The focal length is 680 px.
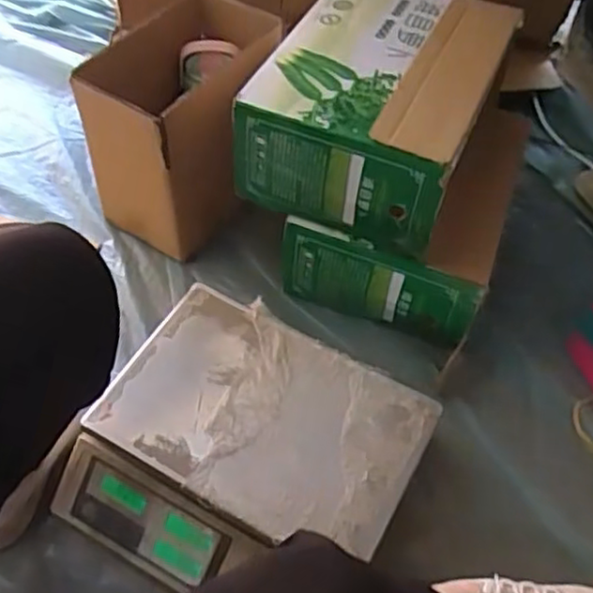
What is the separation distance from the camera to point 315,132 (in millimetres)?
771

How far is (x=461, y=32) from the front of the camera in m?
0.868

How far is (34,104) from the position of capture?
1.234 metres

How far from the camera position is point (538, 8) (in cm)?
122.6

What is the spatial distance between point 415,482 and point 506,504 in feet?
0.359

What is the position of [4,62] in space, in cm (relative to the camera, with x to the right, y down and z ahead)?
(-56.0, -44.5, 130.8)

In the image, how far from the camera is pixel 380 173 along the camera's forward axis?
2.521 ft

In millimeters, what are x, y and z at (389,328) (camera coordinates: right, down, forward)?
(130, 47, 950)

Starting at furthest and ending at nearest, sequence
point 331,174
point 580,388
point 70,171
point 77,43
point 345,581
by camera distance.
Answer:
point 77,43
point 70,171
point 580,388
point 331,174
point 345,581

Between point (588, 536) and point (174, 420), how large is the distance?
49.2 cm

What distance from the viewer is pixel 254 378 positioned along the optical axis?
76.8 cm

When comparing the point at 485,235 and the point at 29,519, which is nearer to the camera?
the point at 29,519

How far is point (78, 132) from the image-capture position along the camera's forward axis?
1.169 meters

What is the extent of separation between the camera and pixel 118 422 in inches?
28.59

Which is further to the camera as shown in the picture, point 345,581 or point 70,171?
point 70,171

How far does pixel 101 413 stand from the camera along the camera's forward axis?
728 mm

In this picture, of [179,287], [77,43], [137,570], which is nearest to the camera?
[137,570]

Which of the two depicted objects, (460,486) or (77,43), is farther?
(77,43)

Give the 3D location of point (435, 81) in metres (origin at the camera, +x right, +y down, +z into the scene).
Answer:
(0.159, -0.245, 0.797)

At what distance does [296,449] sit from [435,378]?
26.0 cm

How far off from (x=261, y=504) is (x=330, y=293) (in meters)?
0.342

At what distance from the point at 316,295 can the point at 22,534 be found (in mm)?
474

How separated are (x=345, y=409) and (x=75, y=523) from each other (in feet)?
1.074
